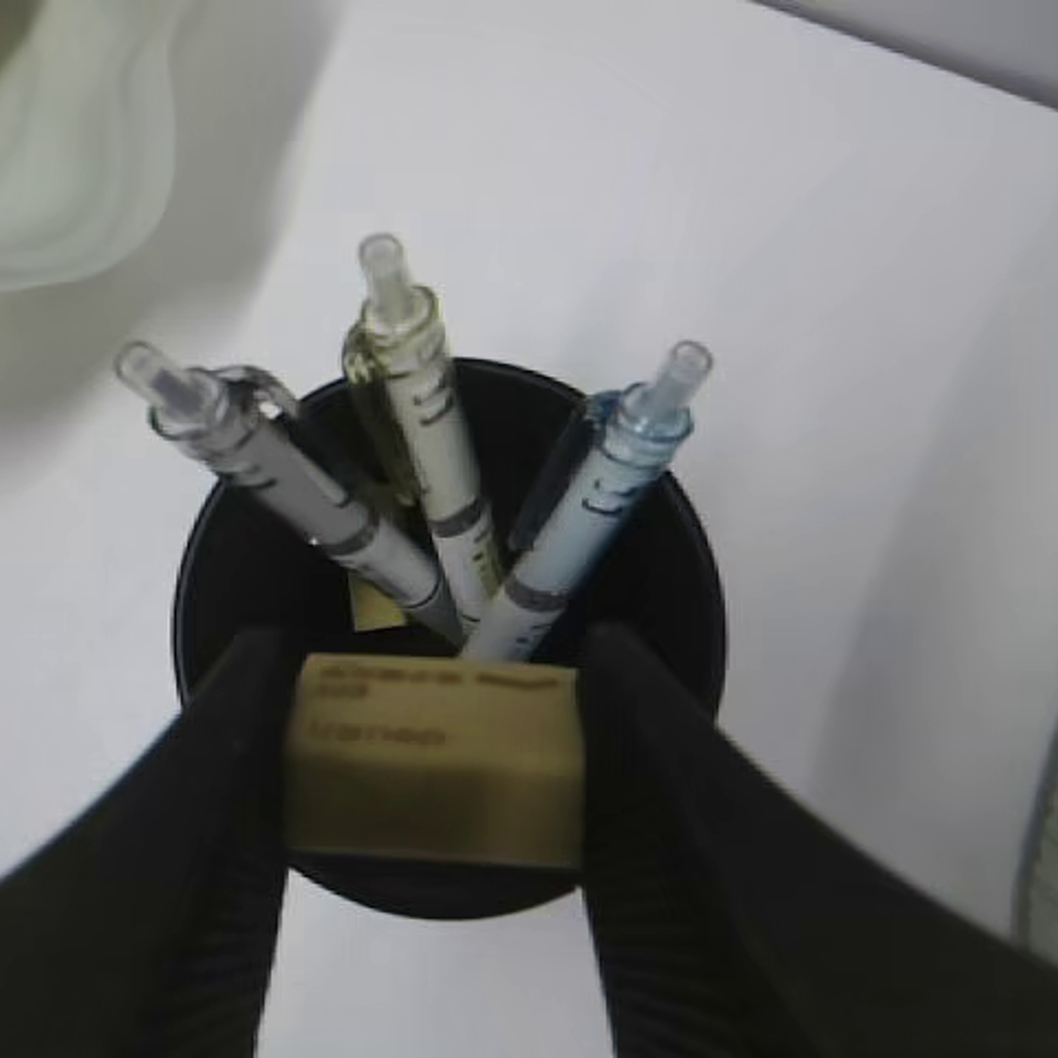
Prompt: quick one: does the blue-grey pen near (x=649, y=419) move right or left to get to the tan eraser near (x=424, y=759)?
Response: Left

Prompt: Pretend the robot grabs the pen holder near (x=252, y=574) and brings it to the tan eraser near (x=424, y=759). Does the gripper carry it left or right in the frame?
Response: Right

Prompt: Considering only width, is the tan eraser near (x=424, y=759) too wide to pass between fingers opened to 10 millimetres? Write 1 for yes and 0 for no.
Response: 1

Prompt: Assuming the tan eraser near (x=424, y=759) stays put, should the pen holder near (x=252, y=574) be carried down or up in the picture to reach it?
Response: Down

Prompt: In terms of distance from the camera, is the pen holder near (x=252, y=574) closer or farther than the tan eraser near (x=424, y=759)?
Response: Farther

